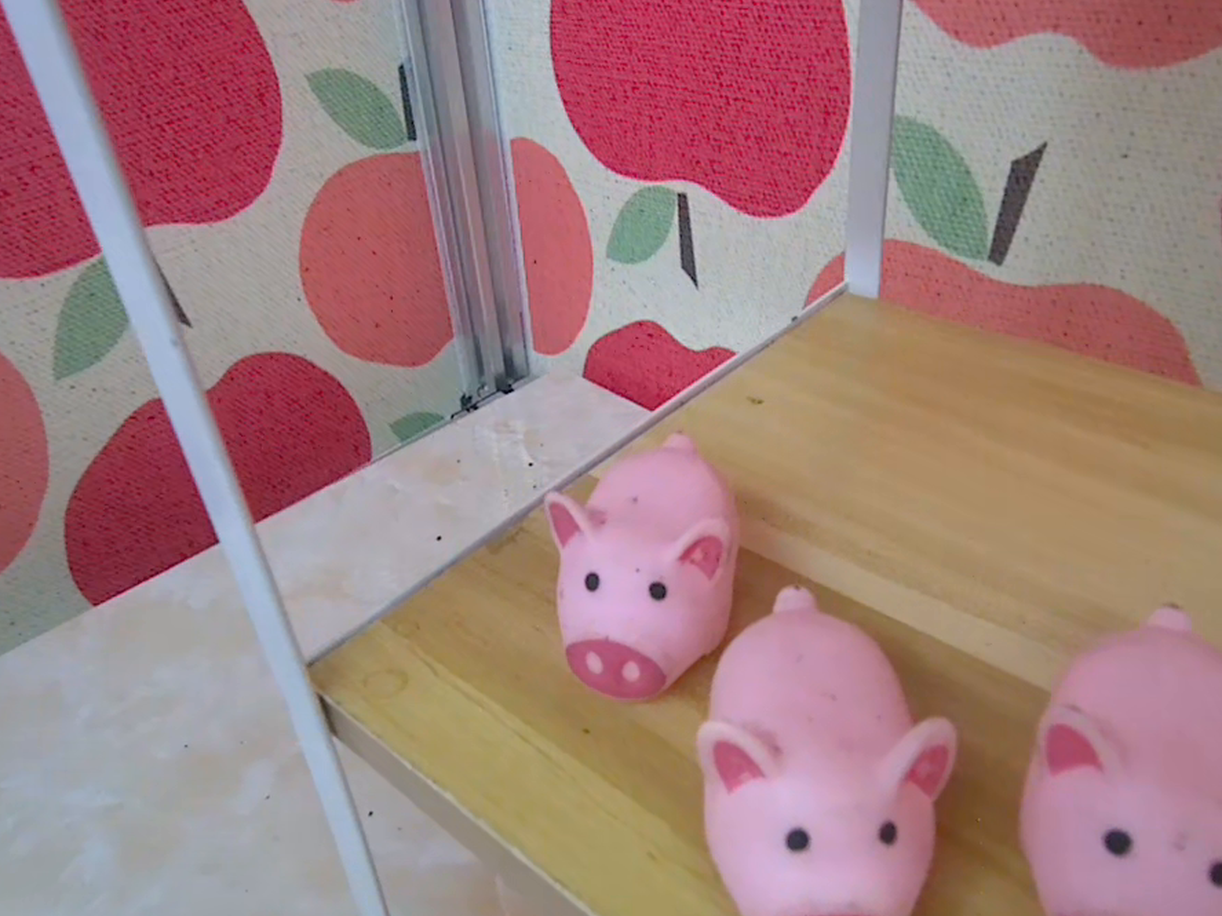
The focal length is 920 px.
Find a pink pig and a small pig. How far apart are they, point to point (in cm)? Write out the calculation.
Pink pig: at (1170, 824), depth: about 11.1 cm
Small pig: at (820, 766), depth: about 11.9 cm
Offset across the image: about 4.1 cm
Depth offset = 11.9 - 11.1 = 0.8 cm
Straight-line distance = sqrt(offset across the image^2 + depth offset^2) = sqrt(4.1^2 + 0.8^2) = 4.2 cm
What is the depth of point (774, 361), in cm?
25.6
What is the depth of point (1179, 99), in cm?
31.6
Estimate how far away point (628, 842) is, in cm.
14.2
